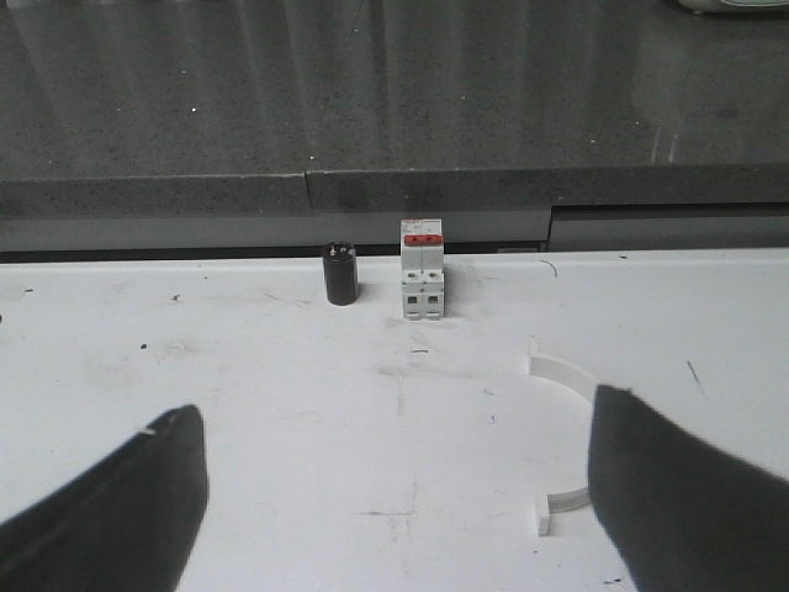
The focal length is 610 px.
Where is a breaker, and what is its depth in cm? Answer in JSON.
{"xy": [421, 237], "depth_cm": 49.6}
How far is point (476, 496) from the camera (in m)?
0.392
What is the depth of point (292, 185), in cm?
55.0
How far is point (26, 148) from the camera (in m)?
0.608
